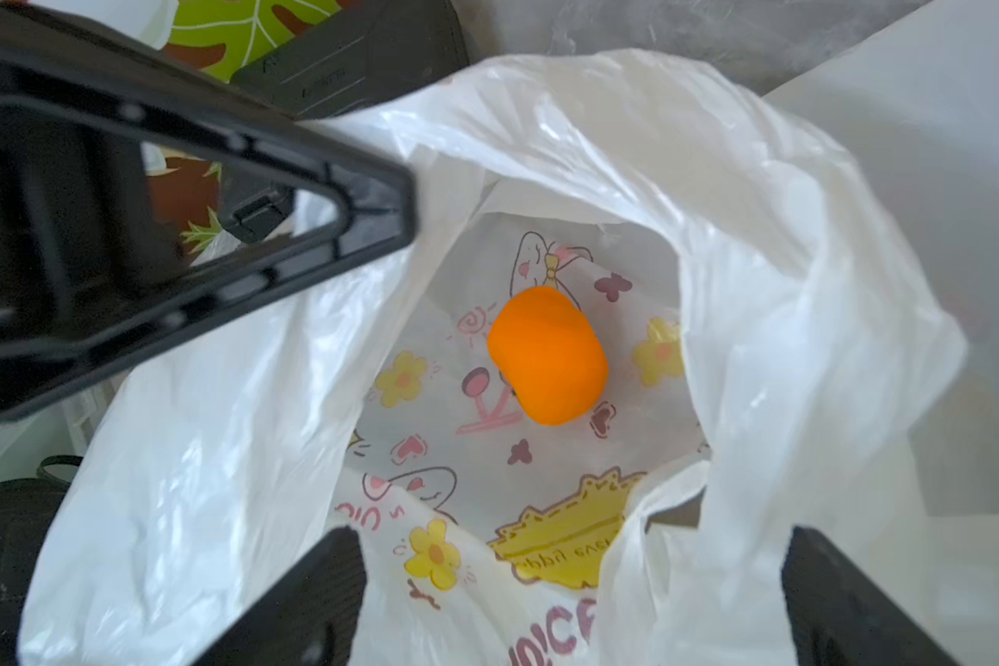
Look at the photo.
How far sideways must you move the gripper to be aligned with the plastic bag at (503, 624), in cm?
2.8 cm left.

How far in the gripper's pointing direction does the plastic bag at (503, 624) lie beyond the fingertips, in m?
~0.067 m.

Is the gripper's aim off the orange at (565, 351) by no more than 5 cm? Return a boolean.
False

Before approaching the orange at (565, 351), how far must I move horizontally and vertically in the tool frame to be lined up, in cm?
0.4 cm left, 6.4 cm down.

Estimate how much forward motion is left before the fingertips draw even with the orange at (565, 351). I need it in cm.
~14.9 cm.

